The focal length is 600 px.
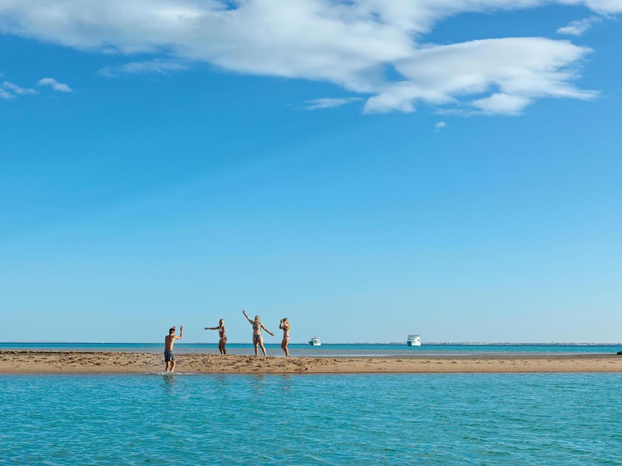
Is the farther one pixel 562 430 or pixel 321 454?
pixel 562 430

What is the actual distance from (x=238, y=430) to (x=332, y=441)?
9.47ft

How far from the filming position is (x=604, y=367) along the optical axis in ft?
135

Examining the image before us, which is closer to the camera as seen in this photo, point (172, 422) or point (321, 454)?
point (321, 454)

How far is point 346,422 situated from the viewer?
18.4 meters

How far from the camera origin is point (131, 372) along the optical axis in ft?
107

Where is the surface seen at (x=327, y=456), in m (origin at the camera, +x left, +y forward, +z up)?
(-0.39, 14.01, -5.26)

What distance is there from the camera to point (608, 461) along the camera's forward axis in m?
13.9

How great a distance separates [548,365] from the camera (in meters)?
41.5

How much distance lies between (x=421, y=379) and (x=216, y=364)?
11.7 meters

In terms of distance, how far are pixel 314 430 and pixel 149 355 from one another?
26.7m

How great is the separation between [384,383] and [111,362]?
17094 mm

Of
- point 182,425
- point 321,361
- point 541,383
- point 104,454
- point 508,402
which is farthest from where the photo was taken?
point 321,361

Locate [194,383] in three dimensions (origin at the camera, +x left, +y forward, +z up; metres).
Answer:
(5.35, 27.52, -6.93)

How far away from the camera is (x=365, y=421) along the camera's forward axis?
18.5m

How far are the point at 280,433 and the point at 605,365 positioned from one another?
3367 centimetres

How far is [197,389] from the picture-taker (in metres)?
25.2

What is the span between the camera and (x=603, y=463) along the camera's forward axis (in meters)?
13.8

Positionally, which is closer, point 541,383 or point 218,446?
point 218,446

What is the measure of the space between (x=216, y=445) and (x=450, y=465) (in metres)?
5.78

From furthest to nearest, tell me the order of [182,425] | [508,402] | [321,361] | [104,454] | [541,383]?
1. [321,361]
2. [541,383]
3. [508,402]
4. [182,425]
5. [104,454]

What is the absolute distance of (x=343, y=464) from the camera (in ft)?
43.8

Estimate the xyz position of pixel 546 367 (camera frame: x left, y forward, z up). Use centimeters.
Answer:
(-1558, 3947, -892)
